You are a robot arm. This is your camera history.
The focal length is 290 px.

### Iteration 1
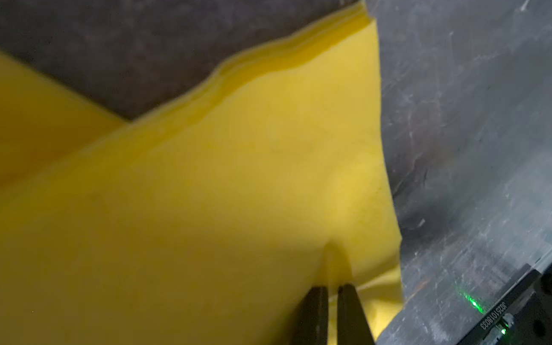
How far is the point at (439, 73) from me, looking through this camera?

It's 0.085 metres away.

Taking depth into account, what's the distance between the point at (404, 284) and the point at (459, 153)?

Close to 0.074 metres.


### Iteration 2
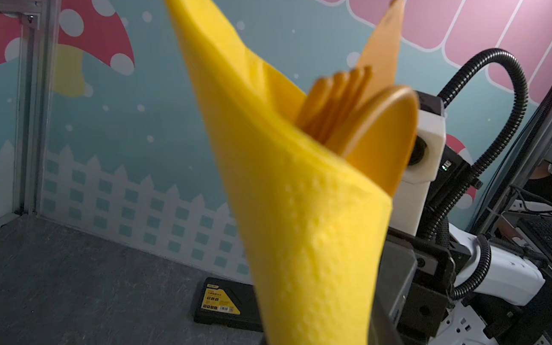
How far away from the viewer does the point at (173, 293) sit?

The point at (173, 293) sits about 0.690 metres away.

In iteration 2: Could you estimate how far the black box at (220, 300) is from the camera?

0.672 metres or so.

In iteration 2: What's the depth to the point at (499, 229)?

Looks like 0.599 metres.

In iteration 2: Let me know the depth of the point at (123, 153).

Close to 0.717 metres.

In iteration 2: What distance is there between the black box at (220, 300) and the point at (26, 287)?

roughly 0.334 metres

